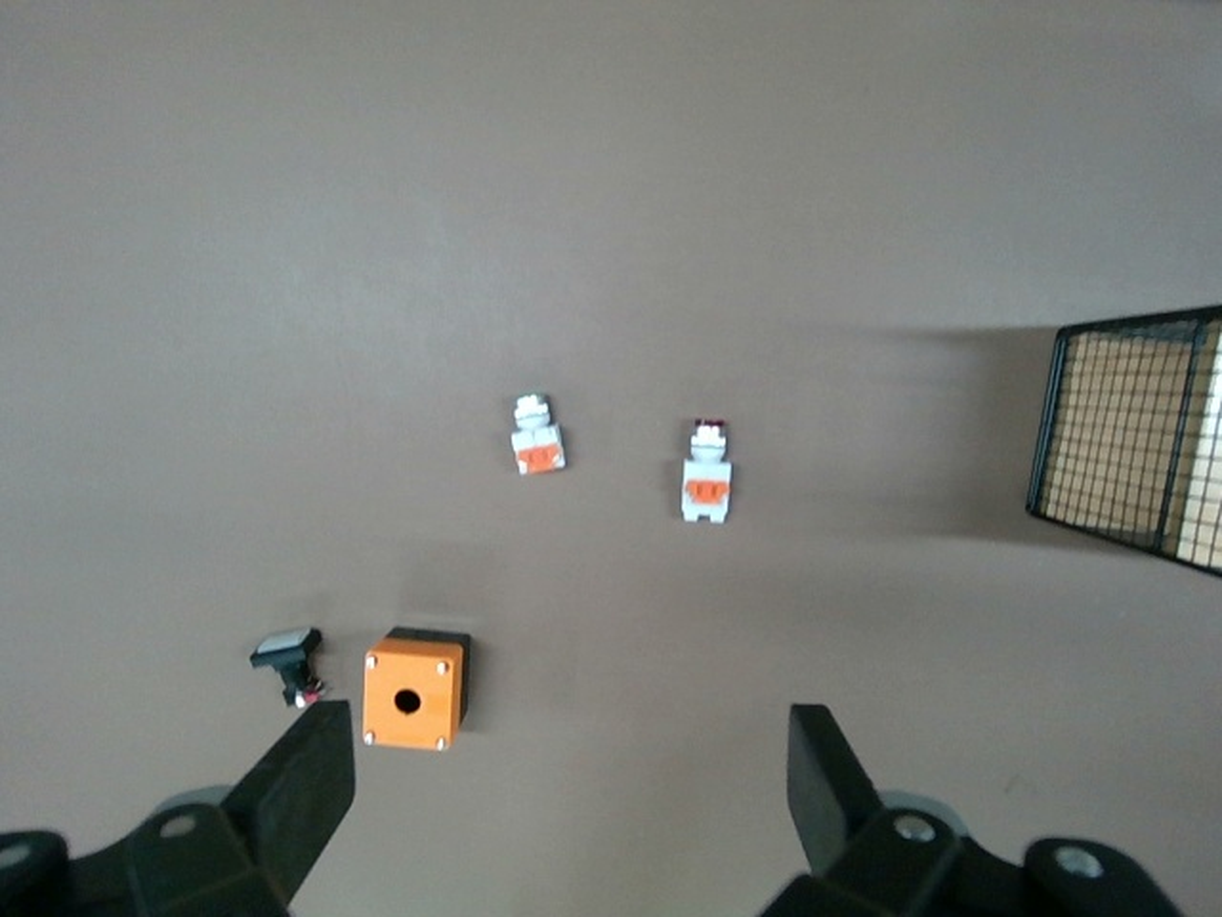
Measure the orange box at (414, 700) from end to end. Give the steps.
Physical size ≈ 9.4 cm
Endpoints: (411, 746), (419, 630)
Size in the image = √((419 − 411)² + (746 − 630)²) = 116 px
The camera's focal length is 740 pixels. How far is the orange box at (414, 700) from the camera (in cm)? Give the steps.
Distance from the camera = focal length × physical size / size in the image = 740 × 9.4 / 116 = 60.0 cm
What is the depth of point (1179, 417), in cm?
46.4
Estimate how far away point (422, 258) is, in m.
0.609
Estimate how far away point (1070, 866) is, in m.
0.094
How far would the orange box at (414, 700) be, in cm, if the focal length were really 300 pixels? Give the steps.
Distance from the camera = focal length × physical size / size in the image = 300 × 9.4 / 116 = 24.3 cm
